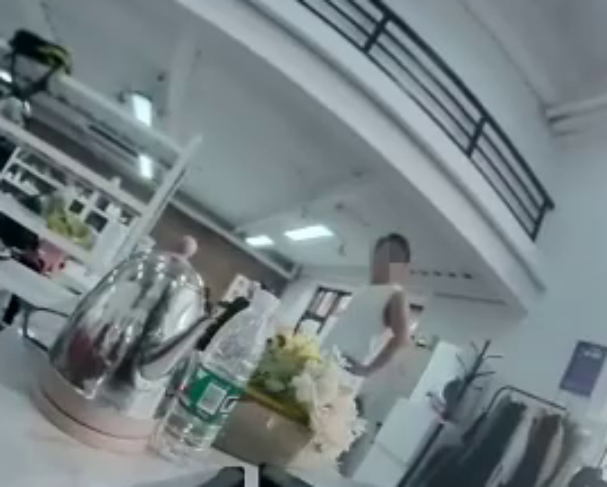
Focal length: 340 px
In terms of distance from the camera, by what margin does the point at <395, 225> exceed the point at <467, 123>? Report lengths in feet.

2.8 ft

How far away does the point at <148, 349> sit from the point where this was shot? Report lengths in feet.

1.0 ft

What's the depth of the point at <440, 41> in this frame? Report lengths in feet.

10.0 ft

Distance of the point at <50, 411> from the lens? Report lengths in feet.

0.8 ft

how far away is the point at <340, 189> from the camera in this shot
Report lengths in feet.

11.7 ft

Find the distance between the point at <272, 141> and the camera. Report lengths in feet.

11.8 ft

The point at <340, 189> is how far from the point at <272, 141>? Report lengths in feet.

2.8 ft

